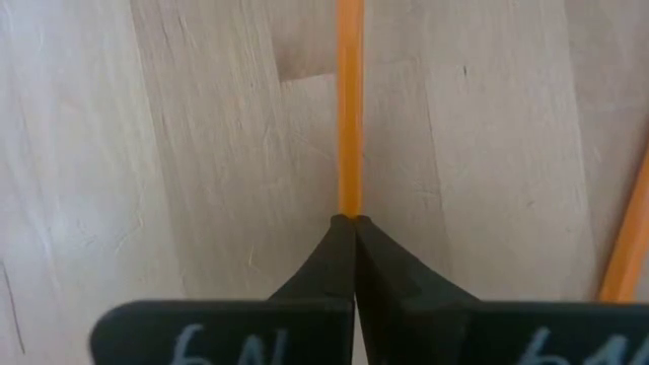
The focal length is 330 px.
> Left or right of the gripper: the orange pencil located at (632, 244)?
right
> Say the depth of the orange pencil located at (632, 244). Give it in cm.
8.7
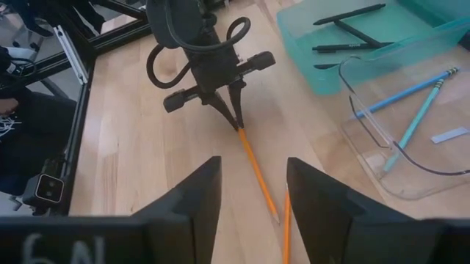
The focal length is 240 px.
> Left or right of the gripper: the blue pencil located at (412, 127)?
right
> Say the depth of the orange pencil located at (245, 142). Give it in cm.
38.4
